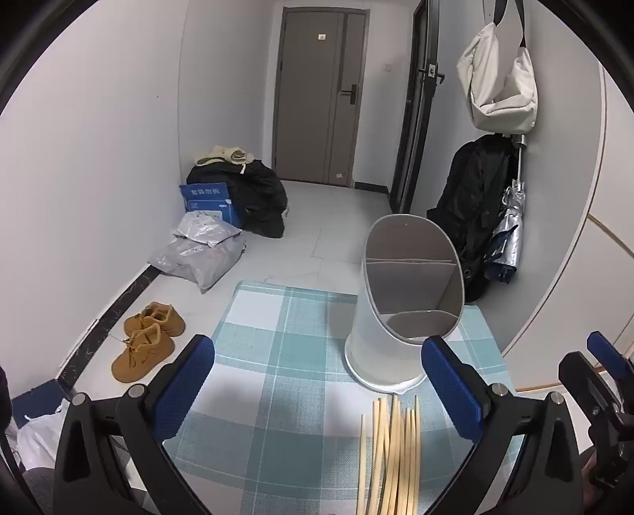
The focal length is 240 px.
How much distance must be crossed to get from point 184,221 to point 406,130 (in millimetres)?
1873

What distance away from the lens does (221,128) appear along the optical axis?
1.377 m

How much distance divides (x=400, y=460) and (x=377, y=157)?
2480 mm

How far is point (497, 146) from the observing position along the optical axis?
1.247 ft

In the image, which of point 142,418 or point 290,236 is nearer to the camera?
point 142,418

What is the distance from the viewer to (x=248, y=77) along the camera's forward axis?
1479mm

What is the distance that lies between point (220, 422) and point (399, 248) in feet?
0.884

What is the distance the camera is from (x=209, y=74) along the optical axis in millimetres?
1004

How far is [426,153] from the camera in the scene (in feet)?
3.447

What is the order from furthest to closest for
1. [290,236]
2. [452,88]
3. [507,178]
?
1. [290,236]
2. [452,88]
3. [507,178]

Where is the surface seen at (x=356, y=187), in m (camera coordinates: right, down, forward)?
(0.419, -0.861, 2.429)

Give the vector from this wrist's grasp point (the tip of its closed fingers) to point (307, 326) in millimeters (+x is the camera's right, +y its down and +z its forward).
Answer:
(-12, 45, 210)

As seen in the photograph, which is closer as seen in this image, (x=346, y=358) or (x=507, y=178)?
(x=346, y=358)

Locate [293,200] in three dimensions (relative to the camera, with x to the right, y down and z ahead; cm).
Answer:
(-19.4, -58.5, 198.5)

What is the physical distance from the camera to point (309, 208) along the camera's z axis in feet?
6.020

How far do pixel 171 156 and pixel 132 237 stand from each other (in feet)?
1.476

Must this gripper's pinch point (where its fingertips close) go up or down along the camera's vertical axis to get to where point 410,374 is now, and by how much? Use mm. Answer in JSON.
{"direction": "down", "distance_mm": 78}

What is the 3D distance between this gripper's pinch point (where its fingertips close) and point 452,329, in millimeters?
151

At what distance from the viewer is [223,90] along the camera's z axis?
1.220m

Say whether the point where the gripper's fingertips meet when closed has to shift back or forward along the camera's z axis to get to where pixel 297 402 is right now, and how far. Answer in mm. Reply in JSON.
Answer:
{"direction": "forward", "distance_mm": 113}

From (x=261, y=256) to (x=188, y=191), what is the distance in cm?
53.4

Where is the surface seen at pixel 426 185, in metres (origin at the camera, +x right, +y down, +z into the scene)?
(0.549, -0.426, 1.087)

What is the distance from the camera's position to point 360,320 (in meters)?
0.236

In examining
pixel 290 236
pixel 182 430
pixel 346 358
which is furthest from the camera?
pixel 290 236

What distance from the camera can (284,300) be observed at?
381mm

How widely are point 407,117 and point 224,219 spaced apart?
170.8cm

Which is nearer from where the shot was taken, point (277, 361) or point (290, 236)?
point (277, 361)
